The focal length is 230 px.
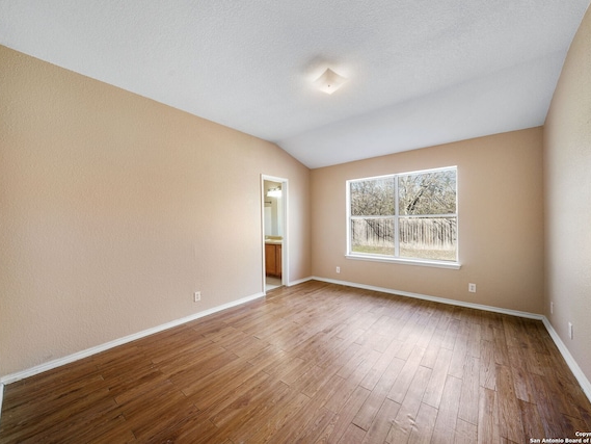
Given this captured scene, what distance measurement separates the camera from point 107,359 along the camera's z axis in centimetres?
208

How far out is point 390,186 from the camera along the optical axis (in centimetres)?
421

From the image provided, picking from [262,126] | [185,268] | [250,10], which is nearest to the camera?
[250,10]

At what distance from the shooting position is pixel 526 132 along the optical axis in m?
3.03

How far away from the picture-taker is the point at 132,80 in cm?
225

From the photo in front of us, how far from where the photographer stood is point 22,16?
4.97 feet

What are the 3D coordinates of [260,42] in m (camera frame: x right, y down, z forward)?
(-0.29, -1.45, 1.84)

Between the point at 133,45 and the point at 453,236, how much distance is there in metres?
4.47

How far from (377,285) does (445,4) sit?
375 centimetres

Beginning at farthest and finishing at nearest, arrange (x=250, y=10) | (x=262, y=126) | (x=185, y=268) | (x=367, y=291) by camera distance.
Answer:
(x=367, y=291) → (x=262, y=126) → (x=185, y=268) → (x=250, y=10)

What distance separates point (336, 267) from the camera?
15.6 ft

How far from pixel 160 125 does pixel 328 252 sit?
3.65 m

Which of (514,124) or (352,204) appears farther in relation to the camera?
(352,204)

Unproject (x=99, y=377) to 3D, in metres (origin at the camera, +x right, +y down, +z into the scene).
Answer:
(-1.63, 1.29, 1.82)

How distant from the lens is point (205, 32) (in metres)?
1.73

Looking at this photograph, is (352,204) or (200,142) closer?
(200,142)

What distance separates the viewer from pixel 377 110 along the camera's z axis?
9.98 feet

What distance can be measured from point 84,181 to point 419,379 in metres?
3.48

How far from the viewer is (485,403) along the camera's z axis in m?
1.63

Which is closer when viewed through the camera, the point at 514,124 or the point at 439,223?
the point at 514,124

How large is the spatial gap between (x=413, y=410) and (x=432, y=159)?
3353 millimetres

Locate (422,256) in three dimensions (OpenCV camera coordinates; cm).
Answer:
(210, 57, 390)

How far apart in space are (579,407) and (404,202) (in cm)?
292
